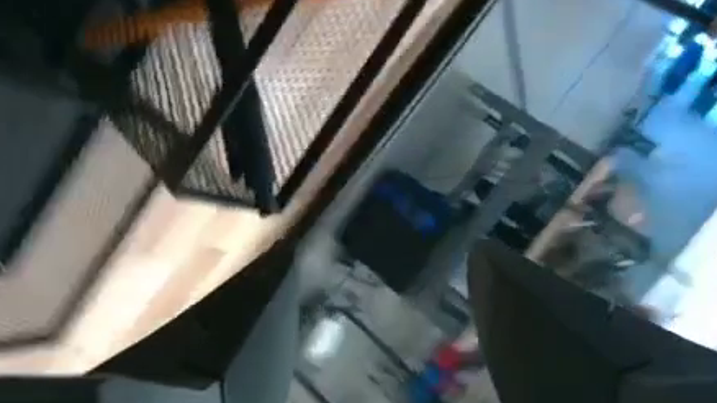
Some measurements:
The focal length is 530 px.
[request] Could you figure out which of the spot at (4, 276) and the spot at (316, 364) is farther away?
[reply] the spot at (316, 364)
[request] Depth reading at the spot at (447, 295)?
[reply] 120.7in
[request] Range to the spot at (51, 371)?
[reply] 12.3in
